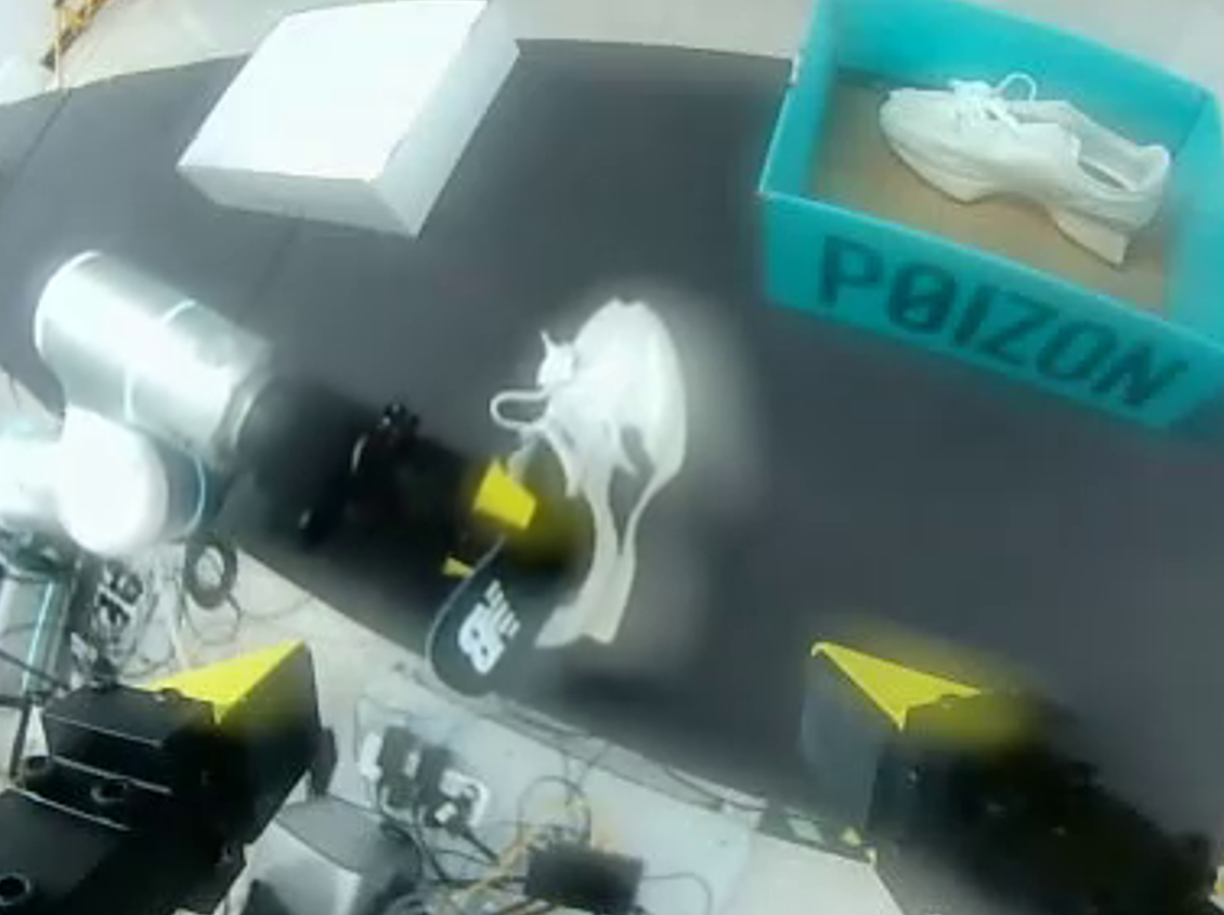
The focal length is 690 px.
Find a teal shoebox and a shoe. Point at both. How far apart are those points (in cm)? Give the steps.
Teal shoebox: at (975, 283), depth ≈ 41.9 cm
Shoe: at (602, 407), depth ≈ 53.1 cm
Difference across the image ≈ 27.6 cm
Depth difference = 53.1 − 41.9 = 11.2 cm
Total distance = √(difference across the image² + depth difference²) = √(27.6² + 11.2²) = 29.8 cm
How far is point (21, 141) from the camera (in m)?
1.32
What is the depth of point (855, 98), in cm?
61.6
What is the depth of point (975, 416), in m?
0.50
